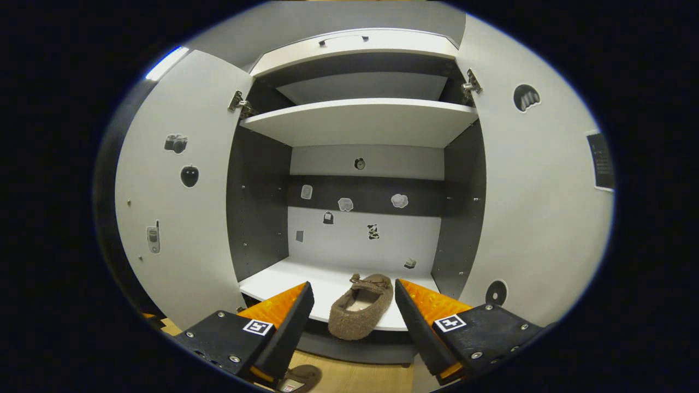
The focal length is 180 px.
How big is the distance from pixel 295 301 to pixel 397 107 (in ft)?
1.07

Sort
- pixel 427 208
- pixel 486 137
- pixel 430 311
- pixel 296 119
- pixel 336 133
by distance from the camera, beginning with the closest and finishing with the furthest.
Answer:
1. pixel 430 311
2. pixel 486 137
3. pixel 296 119
4. pixel 336 133
5. pixel 427 208

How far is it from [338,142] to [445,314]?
0.53 metres

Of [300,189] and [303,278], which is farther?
[300,189]

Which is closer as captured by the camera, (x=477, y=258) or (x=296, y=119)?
(x=477, y=258)

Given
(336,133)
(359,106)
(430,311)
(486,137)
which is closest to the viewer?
(430,311)

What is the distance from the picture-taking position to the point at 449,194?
0.43 metres

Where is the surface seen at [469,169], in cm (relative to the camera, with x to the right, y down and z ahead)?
(23.8, -7.1, 28.4)

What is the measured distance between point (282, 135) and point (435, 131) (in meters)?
0.39

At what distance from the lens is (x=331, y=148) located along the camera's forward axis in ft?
1.82

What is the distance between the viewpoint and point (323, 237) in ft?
1.89

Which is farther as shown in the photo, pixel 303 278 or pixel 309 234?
pixel 309 234

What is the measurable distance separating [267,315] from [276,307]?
0.50 inches

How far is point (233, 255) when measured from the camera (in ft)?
1.10

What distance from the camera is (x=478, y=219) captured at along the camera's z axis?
0.793ft

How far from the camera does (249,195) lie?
39.3 cm

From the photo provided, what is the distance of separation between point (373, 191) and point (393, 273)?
0.32 meters

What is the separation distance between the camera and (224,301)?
0.27 meters

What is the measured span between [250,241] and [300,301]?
377mm

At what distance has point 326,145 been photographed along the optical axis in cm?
55.3

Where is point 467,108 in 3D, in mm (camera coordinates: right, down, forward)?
(201, -180, 207)

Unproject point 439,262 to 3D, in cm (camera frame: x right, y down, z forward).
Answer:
(26.2, 20.7, 43.8)

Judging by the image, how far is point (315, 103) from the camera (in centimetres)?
26.4
